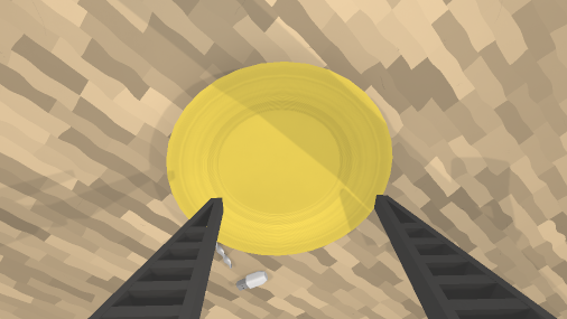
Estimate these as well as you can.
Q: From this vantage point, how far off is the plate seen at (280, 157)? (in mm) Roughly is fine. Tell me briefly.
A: Around 234 mm.
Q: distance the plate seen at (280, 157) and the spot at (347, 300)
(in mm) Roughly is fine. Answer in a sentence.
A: I'd say 214 mm.
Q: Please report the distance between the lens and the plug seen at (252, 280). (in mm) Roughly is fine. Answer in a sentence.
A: I'd estimate 298 mm.
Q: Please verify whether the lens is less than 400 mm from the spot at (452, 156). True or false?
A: True.
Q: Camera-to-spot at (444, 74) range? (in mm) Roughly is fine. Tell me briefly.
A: Roughly 214 mm from the viewpoint.
